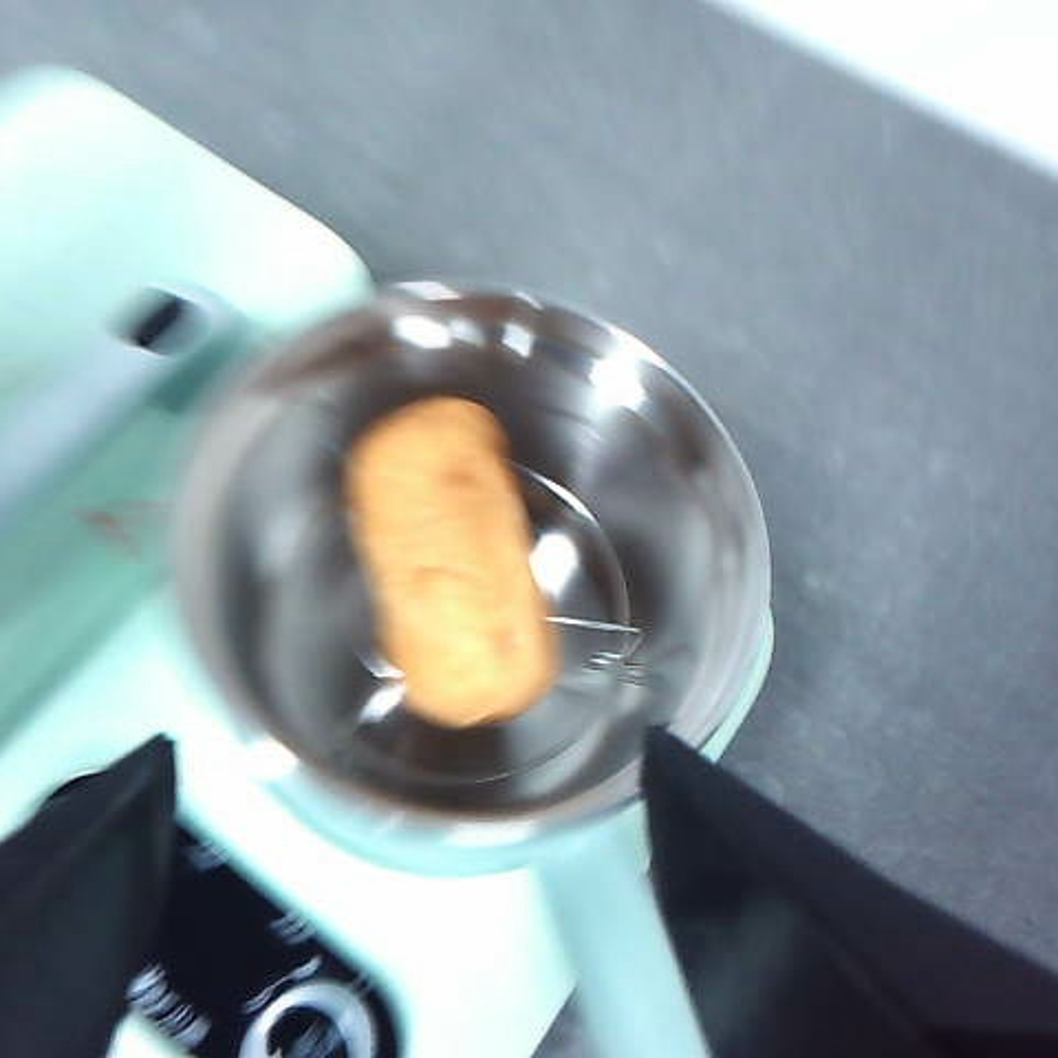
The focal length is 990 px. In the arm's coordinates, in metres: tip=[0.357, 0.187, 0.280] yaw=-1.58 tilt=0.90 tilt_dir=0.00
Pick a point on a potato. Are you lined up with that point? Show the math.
Potato: at (450, 565)
Spot straight below the gripper: (408, 963)
Gap right in the picture ≈ 0.010 m
Gap up in the picture ≈ 0.082 m
Picture right, in the arm's axes = (cos(yaw), sin(yaw)) = (cos(-1.58), sin(-1.58)) = (-0.009, -1.000)
Picture up, in the arm's axes = (-sin(yaw), cos(yaw)) = (1.000, -0.009)
Move = gap right × picture right + gap up × picture up = 0.010 × (-0.009, -1.000) + 0.082 × (1.000, -0.009) = (0.082, -0.011) m
New position = tip + move = (0.357, 0.187) + (0.082, -0.011) = (0.439, 0.176) m
Distance to move = √(0.082² + (-0.011)²) = 0.083 m
Lined up (within 0.02 m)? 0.083 ≥ 0.02, so no
